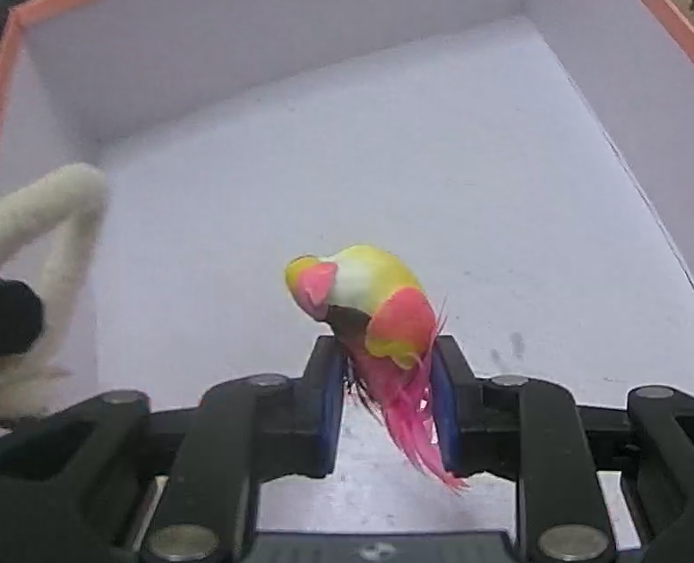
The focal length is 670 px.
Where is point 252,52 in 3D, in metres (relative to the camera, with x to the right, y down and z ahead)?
(-0.059, -0.138, 0.386)

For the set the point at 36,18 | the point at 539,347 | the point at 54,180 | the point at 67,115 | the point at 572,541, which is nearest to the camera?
the point at 572,541

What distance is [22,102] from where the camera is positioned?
0.32 metres

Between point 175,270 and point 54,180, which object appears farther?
point 175,270

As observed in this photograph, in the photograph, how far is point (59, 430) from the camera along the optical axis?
0.278ft

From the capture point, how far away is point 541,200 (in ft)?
1.09

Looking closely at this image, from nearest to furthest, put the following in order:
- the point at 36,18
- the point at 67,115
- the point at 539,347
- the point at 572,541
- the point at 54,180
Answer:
1. the point at 572,541
2. the point at 54,180
3. the point at 539,347
4. the point at 36,18
5. the point at 67,115

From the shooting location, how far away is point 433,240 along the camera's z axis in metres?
0.33

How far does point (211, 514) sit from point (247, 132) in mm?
350

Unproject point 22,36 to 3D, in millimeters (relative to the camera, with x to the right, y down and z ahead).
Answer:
(-185, -132, 324)

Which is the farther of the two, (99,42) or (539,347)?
(99,42)

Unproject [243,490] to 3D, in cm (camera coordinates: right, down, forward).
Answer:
(-1.2, 2.4, 7.2)

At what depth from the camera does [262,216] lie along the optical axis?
0.36 m

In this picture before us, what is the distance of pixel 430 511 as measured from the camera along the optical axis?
0.27 metres

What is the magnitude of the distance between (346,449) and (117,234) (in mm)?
188

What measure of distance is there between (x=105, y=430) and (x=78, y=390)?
0.25m

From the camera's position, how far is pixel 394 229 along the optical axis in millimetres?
342

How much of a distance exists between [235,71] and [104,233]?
128mm

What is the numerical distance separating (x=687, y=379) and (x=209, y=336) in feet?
0.76

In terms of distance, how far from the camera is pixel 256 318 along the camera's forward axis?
0.33m

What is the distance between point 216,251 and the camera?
0.36m

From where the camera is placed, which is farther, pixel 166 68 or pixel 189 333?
pixel 166 68

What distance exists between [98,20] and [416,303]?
0.959ft
